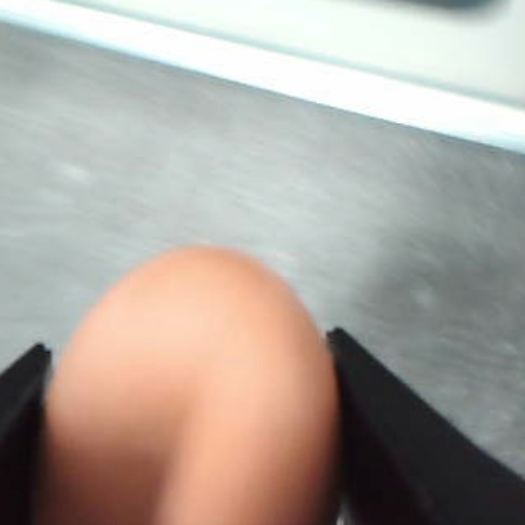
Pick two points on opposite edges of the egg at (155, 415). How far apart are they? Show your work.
True span ~ 3.7 cm
Opposite edges: (45, 415), (337, 415)
Span in pixels = 337 - 45 = 292 px
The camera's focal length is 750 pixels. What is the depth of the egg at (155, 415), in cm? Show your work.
Depth = focal length * true span / span in pixels = 750 * 3.7 / 292 = 9.5 cm
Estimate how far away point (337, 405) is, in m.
0.10
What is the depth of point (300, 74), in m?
0.23
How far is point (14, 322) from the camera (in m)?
0.26
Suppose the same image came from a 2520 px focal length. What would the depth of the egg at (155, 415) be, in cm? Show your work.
Depth = focal length * true span / span in pixels = 2520 * 3.7 / 292 = 31.9 cm
